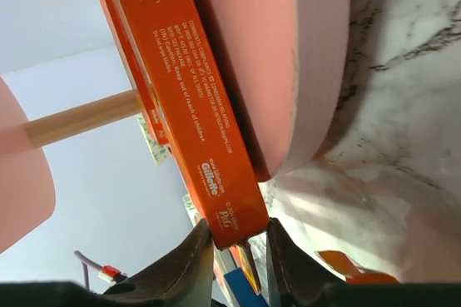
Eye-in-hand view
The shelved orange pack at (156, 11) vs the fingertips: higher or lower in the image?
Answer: The shelved orange pack at (156, 11) is higher in the image.
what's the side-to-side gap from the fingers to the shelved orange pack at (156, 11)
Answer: Roughly 1.1 inches left for the shelved orange pack at (156, 11).
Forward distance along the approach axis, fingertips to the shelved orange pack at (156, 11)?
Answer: 1.4 inches from the fingertips.
